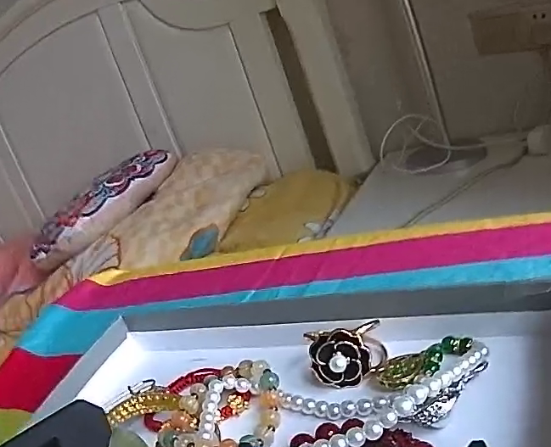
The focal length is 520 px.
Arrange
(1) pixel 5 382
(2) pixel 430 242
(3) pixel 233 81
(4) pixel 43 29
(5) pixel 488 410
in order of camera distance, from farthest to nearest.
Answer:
1. (4) pixel 43 29
2. (3) pixel 233 81
3. (1) pixel 5 382
4. (2) pixel 430 242
5. (5) pixel 488 410

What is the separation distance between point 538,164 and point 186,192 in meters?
0.641

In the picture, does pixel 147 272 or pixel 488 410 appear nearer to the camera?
pixel 488 410

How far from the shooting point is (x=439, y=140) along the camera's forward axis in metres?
0.944

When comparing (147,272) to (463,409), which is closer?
(463,409)

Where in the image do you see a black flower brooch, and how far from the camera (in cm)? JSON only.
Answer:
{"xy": [338, 360], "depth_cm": 23.5}

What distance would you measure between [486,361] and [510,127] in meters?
0.849

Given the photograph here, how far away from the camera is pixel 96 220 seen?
965 millimetres

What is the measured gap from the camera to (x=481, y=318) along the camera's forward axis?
0.232 metres

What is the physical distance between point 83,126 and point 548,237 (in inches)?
50.09

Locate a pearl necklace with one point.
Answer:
[352, 410]

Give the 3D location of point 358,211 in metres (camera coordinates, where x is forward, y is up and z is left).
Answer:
(0.831, 0.020, -0.132)

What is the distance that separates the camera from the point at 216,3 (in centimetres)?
103.4

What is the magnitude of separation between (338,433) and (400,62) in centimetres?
90.7

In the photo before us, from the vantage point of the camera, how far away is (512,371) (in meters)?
0.207

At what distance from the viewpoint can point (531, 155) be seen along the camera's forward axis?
0.793m

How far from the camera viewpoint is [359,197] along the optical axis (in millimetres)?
893

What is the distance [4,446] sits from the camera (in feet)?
0.375

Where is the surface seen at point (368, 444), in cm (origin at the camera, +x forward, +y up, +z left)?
(19.7, -9.0, -3.7)
